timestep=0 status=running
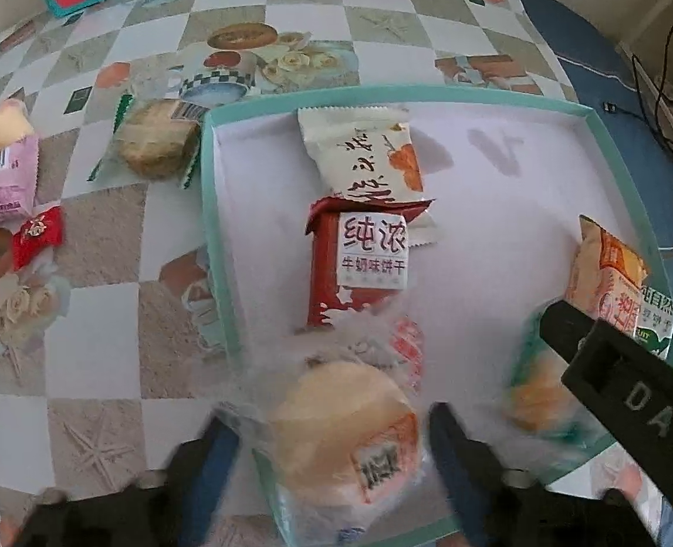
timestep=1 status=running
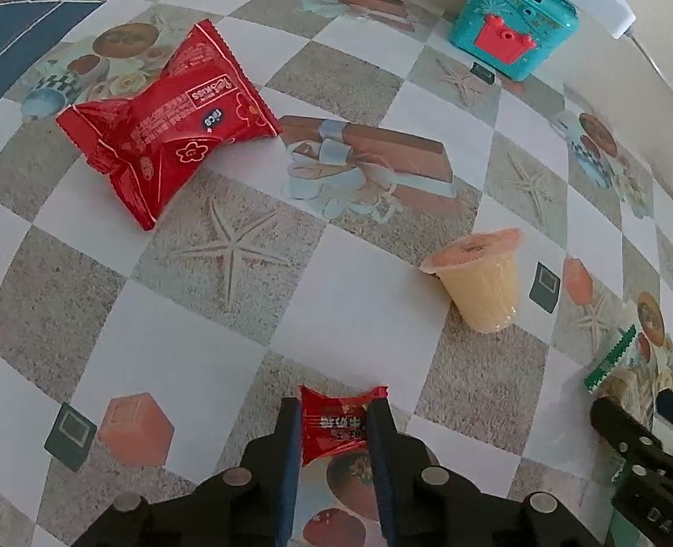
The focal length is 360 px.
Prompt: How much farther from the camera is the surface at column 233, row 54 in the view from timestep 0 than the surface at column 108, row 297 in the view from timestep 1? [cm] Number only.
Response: 9.4

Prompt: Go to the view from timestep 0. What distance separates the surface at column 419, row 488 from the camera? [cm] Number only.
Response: 15.5

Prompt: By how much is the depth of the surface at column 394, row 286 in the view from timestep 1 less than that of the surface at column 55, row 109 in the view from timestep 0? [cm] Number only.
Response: 4.0

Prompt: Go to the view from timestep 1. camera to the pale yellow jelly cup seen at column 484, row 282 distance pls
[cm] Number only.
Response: 12.9

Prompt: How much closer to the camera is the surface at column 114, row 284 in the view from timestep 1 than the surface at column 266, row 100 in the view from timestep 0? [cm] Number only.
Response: 4.6

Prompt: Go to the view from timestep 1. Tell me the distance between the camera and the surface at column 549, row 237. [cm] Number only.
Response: 18.8

